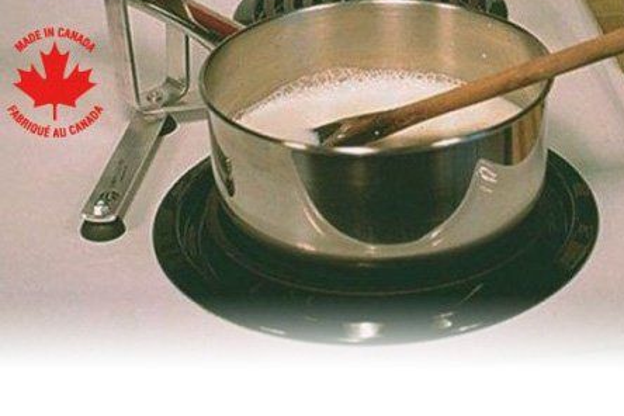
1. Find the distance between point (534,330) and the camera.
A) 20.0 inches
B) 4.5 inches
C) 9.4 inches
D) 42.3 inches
D
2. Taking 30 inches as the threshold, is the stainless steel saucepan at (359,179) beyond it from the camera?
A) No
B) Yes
B
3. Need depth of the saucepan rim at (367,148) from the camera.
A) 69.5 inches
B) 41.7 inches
B
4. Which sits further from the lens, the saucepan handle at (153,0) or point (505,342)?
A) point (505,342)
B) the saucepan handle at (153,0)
B
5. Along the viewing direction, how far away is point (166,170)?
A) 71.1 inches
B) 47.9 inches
B
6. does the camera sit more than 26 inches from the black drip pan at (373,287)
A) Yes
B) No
A
